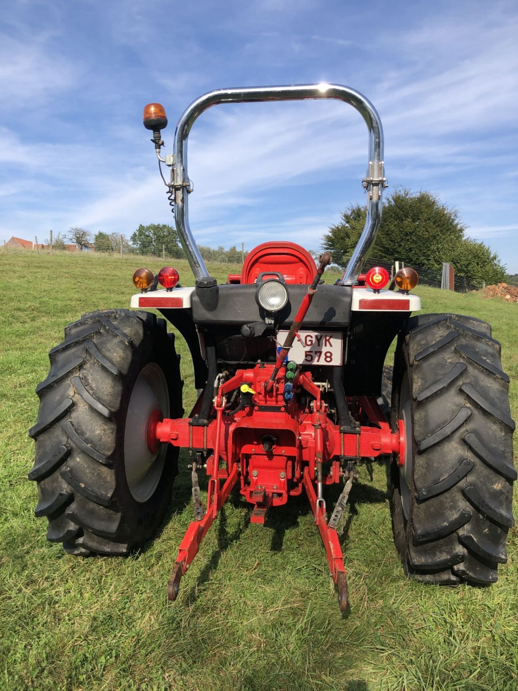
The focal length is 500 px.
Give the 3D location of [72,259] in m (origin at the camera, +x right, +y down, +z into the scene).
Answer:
(-8.45, -3.91, 22.48)

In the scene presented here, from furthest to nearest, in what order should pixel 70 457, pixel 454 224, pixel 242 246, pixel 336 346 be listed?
pixel 454 224 > pixel 242 246 > pixel 336 346 > pixel 70 457

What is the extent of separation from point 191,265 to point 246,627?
223 cm

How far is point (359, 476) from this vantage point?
3783 mm

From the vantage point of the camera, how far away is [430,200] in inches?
1415

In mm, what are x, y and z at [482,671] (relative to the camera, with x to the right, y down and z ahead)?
(879, 1279, 1947)

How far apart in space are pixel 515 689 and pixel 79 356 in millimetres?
2328

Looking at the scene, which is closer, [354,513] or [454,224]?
[354,513]

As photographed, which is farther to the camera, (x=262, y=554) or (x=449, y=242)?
(x=449, y=242)

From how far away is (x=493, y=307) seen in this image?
61.0 feet

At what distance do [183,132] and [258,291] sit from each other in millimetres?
1448

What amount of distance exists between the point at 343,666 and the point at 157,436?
58.1 inches

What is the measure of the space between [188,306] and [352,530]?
65.3 inches

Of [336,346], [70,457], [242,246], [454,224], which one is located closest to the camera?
[70,457]

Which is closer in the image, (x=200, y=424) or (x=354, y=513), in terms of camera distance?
(x=200, y=424)

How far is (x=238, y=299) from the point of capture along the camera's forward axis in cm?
274

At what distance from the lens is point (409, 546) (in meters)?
2.41

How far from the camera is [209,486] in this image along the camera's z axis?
244 cm

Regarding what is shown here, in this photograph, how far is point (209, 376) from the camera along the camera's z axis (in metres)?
3.03

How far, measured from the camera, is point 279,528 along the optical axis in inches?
117

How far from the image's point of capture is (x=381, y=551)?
2.74 m

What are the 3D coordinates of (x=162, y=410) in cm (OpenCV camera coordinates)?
(-65, 44, 337)

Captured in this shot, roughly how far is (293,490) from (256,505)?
236 mm
